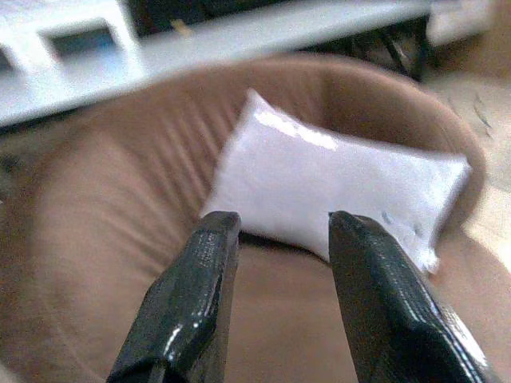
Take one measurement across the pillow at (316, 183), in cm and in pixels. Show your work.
Physical size ≈ 39.2 cm
Endpoints: (222, 154), (442, 222)
Size in pixels = √((442 - 222)² + (222 - 154)²) = 230 px
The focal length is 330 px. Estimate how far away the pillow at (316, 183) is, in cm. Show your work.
Depth = focal length × physical size / size in pixels = 330 × 39.2 / 230 = 56.2 cm
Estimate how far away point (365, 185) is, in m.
0.52
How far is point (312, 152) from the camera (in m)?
0.56
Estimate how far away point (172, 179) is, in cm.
61.5
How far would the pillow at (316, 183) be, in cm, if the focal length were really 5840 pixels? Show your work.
Depth = focal length × physical size / size in pixels = 5840 × 39.2 / 230 = 995.3 cm
